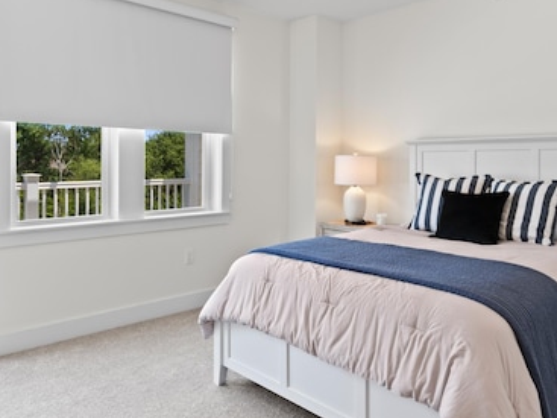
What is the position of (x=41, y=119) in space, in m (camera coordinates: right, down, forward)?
(-1.46, -0.56, 2.97)

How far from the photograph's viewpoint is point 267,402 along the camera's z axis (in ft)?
8.03

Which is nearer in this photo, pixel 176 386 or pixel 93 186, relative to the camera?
pixel 176 386

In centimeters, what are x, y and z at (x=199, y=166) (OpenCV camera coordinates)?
(-66, -37, 402)

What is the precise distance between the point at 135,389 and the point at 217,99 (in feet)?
7.29

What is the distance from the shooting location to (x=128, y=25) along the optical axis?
10.8ft

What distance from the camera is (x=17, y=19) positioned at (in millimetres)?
2845

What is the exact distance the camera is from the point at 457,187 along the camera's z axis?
327 cm

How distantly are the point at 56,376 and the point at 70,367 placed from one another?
121mm

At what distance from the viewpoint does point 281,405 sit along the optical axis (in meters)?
2.42

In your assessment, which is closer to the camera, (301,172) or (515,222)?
(515,222)

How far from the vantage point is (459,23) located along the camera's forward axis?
3.57 metres

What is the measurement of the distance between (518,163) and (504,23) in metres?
1.01

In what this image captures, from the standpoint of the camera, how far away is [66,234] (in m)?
3.22

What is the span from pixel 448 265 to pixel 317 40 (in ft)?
8.87

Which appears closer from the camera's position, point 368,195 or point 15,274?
point 15,274

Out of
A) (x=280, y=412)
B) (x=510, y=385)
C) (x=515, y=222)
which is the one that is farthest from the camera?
(x=515, y=222)

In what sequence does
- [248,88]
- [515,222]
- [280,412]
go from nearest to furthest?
[280,412] → [515,222] → [248,88]

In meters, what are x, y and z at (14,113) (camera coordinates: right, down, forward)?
(-1.58, -0.58, 2.88)

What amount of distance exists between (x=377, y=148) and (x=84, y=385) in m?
2.87

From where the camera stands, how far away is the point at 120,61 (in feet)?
10.8

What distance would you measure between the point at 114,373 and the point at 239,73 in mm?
2464

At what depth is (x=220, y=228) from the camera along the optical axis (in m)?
4.05
